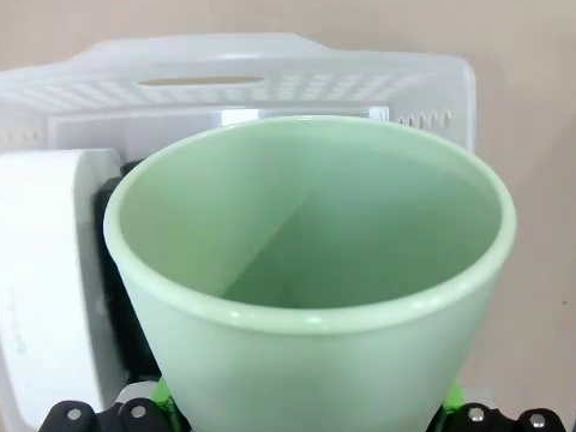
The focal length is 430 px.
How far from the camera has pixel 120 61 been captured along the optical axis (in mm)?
148

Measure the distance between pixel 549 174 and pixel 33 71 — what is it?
283mm

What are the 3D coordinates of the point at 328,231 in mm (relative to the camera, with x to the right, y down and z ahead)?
(12, 5, 131)

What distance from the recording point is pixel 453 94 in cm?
15.9

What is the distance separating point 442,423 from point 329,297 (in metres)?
0.056

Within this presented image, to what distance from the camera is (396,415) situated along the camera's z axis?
7.5cm

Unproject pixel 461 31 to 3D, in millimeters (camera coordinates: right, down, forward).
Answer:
(101, -107, 224)

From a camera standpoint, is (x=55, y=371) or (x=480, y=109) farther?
(x=480, y=109)

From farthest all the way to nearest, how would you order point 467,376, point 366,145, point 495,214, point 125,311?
point 467,376 → point 125,311 → point 366,145 → point 495,214

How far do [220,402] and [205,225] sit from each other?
0.059 m

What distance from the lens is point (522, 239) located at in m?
0.245

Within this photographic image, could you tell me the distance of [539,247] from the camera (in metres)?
0.246

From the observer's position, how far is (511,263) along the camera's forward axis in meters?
0.247

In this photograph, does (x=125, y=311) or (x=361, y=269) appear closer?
(x=361, y=269)

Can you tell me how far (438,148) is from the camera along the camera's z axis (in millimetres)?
99

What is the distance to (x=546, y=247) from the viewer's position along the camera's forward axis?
247 millimetres

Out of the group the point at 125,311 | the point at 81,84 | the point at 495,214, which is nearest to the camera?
the point at 495,214

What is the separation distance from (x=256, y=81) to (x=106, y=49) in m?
0.062

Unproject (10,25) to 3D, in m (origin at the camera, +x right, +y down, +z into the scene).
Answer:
(-0.167, -0.114, 0.206)

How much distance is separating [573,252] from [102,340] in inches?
11.30

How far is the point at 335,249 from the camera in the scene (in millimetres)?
132

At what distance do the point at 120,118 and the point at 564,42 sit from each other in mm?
278

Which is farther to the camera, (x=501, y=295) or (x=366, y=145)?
(x=501, y=295)
